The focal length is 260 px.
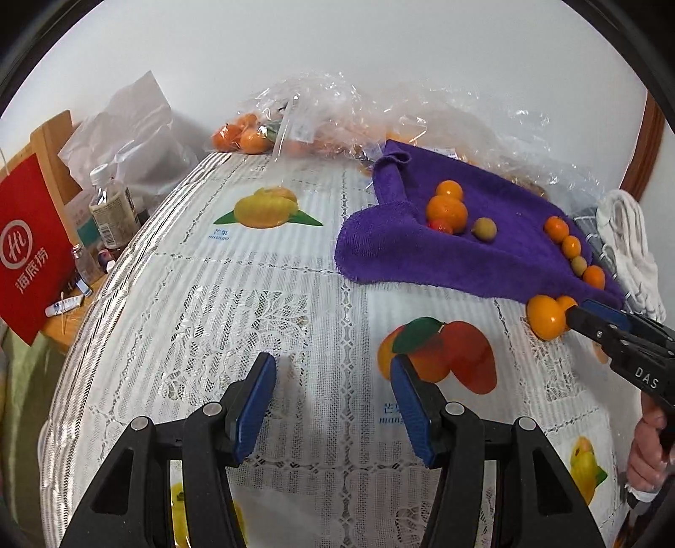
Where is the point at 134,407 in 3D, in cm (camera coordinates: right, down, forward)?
(-10.1, 5.9, 9.4)

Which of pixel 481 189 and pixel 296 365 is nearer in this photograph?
pixel 296 365

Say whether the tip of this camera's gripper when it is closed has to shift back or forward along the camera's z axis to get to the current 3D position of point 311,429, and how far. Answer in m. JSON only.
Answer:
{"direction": "back", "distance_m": 0.023}

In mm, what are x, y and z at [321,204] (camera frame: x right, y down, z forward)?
(-10, -80, 225)

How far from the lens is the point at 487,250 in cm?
15.7

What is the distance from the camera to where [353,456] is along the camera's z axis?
3.99 inches

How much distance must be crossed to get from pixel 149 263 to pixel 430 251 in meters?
0.199

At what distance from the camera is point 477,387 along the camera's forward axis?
130 mm

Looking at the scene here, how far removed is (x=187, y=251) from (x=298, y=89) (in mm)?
249

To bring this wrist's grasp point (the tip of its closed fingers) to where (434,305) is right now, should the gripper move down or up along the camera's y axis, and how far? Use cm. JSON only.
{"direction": "up", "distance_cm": 2.6}

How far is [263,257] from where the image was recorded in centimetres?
17.3

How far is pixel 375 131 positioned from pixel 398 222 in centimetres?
19.9

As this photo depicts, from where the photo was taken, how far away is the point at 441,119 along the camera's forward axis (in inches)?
11.71

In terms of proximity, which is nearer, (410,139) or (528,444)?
(528,444)

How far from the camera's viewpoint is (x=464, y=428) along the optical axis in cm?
6.4

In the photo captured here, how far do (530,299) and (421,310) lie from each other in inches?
4.42

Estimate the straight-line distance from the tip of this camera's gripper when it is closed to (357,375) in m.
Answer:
0.015

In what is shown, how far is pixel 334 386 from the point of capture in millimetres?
123

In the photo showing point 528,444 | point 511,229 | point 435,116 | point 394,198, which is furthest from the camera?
point 435,116

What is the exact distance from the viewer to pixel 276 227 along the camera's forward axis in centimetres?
19.5

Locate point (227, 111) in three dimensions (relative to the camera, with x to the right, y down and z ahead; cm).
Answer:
(-19.0, -32.6, 35.3)

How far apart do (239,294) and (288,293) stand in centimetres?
3.0

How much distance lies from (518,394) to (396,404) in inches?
3.50

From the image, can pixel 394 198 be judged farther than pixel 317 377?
Yes

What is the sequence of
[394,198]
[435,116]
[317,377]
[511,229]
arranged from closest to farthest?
[317,377] < [394,198] < [511,229] < [435,116]

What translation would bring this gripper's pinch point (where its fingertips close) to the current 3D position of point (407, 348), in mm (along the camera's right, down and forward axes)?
(42, -3, 11)

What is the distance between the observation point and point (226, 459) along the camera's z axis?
0.195ft
